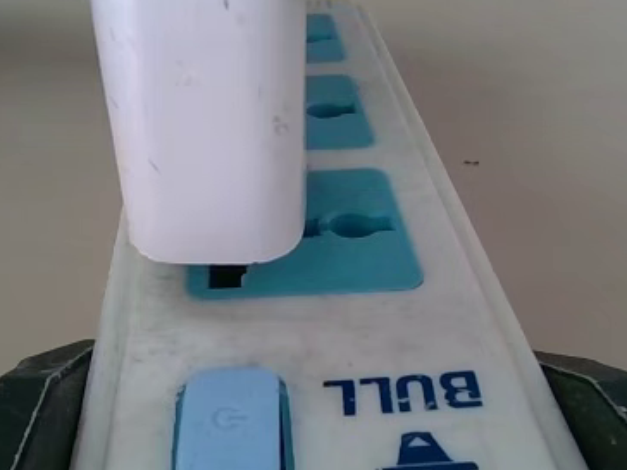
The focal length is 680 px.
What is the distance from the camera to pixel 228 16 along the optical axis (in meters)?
0.068

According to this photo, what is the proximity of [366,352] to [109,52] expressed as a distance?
0.044m

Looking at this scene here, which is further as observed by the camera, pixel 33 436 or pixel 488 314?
pixel 488 314

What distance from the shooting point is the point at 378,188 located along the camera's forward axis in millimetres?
112

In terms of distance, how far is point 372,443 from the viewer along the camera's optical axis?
7.2cm

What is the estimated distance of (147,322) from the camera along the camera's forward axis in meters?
0.084

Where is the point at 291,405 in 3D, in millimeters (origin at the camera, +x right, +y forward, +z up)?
(-2, 76, -19)

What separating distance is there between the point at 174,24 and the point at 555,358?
0.061 meters

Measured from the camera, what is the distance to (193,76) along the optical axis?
7.0 cm

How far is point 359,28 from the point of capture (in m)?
0.179

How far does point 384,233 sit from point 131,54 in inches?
1.88

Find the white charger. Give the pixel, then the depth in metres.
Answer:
(200,80), 0.070 metres

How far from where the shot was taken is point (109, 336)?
0.272ft

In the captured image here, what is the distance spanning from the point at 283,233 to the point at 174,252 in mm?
13

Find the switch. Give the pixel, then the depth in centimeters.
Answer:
(224,439), 6.8 centimeters

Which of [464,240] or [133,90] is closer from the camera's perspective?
[133,90]

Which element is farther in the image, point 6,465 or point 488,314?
point 488,314

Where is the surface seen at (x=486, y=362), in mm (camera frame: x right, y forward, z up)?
(20, 81, -15)

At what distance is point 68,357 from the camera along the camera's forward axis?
0.269 ft
